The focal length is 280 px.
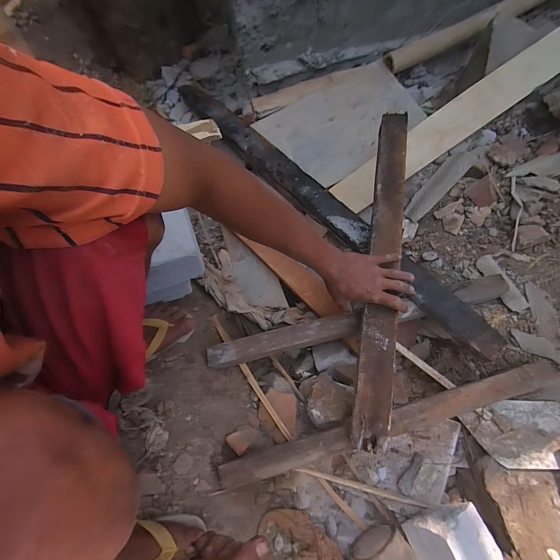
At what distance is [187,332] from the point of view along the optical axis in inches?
22.72

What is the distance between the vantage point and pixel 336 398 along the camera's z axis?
1.771 feet

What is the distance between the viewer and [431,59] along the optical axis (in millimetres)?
889

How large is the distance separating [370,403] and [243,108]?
2.803ft

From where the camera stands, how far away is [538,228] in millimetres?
595

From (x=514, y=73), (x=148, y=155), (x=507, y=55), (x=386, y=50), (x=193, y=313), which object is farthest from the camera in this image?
(x=386, y=50)

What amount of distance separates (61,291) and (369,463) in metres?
0.588

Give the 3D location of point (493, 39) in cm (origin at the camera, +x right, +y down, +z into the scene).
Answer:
(57.1, -64.4, 75.1)

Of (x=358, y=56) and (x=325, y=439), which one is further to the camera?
(x=358, y=56)

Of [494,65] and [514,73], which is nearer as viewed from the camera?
[514,73]

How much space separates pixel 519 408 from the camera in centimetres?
51.0

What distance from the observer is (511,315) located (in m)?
0.562

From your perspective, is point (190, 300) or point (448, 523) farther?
point (190, 300)

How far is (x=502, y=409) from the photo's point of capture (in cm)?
51.7

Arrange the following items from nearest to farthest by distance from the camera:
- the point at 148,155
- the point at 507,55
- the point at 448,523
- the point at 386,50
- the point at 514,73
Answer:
the point at 148,155
the point at 448,523
the point at 514,73
the point at 507,55
the point at 386,50

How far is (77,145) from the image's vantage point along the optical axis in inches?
6.33

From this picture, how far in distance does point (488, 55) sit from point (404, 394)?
918 millimetres

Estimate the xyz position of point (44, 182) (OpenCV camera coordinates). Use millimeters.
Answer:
(-128, -53, 153)

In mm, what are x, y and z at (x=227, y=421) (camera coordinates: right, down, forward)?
(-102, 272, 540)

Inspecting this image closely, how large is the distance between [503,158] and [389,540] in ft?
2.696

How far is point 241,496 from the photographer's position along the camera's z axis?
1.592 feet

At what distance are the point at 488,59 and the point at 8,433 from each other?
3.792 ft

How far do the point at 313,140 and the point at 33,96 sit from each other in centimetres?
76.7
